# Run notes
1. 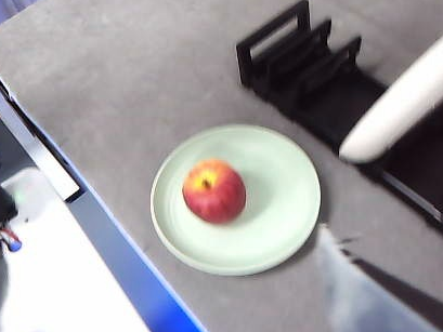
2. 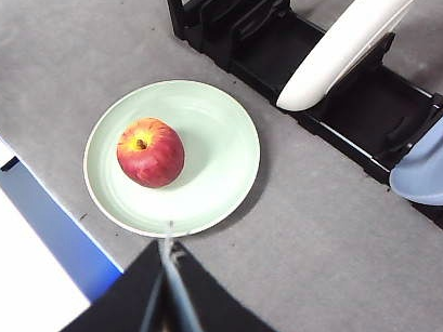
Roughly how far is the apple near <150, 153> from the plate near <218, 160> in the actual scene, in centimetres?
about 9.1 centimetres
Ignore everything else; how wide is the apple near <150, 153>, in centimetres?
about 7.8 centimetres
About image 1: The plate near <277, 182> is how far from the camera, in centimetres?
about 59.7 centimetres
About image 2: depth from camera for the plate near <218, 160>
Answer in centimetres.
about 55.6 centimetres
